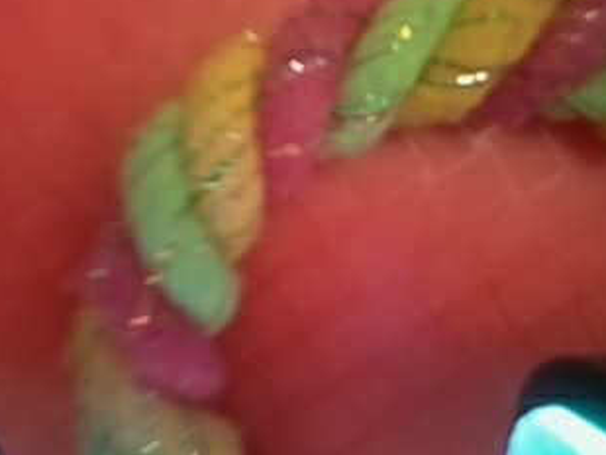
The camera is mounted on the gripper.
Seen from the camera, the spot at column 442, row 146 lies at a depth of 8.1 cm.
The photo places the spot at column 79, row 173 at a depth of 8.0 cm.
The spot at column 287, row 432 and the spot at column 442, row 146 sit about 4.2 cm from each other.
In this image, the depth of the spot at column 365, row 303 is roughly 8.4 cm.
